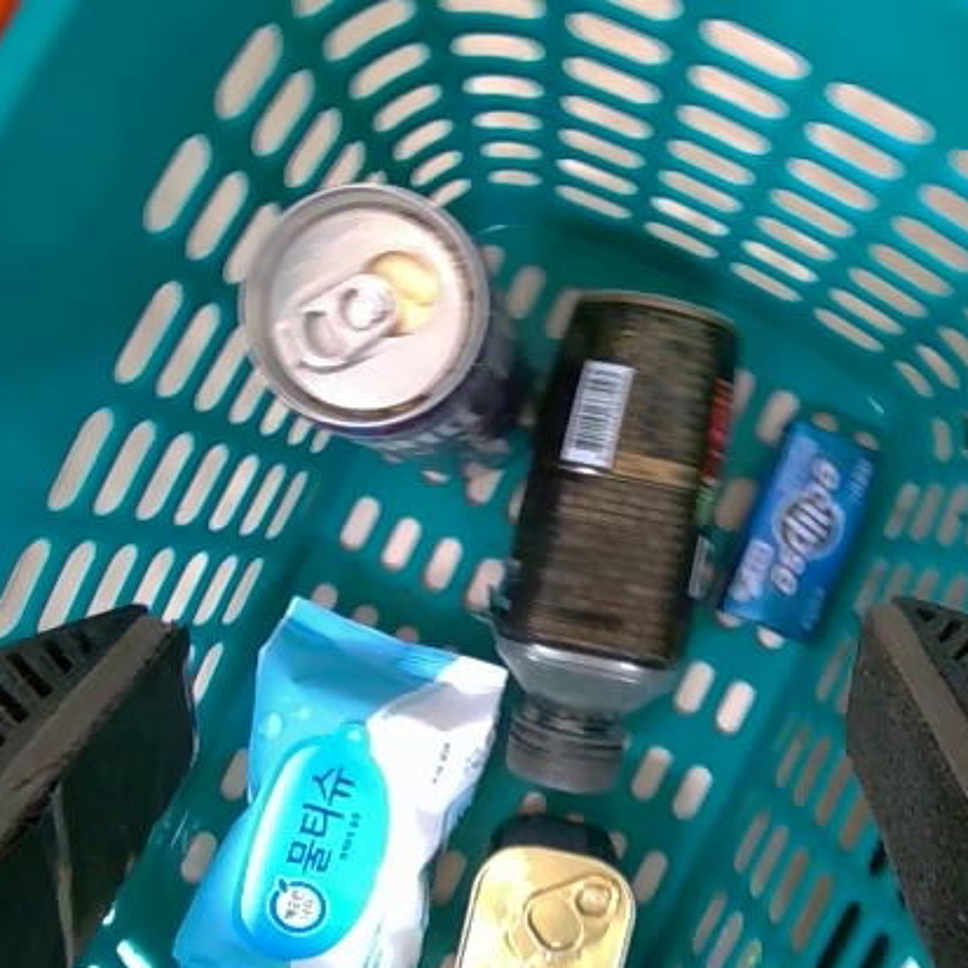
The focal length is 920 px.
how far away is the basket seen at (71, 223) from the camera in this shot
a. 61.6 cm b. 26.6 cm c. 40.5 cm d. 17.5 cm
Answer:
d
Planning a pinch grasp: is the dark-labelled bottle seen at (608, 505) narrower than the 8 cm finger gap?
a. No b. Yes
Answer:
b
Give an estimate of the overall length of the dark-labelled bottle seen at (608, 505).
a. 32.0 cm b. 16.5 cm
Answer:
b
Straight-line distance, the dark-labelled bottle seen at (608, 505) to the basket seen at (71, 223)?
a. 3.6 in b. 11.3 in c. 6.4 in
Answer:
c
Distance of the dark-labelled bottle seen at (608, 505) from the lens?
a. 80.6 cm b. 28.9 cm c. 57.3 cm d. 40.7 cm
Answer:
b
